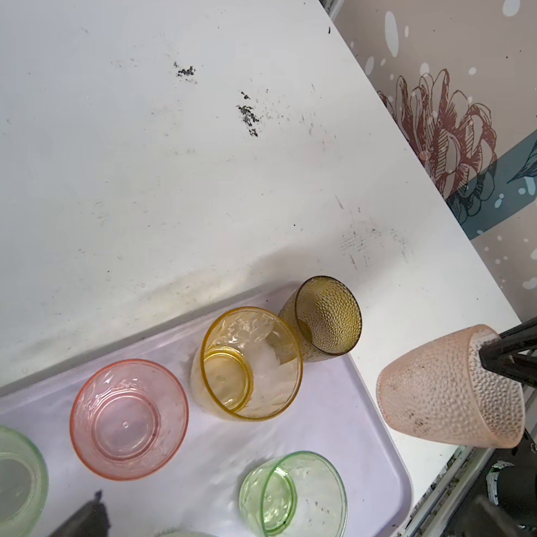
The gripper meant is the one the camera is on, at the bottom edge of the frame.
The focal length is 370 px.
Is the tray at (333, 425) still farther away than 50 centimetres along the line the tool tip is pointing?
nope

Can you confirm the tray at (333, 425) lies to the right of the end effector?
yep

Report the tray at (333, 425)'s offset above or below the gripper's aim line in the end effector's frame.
down: 19.8 centimetres

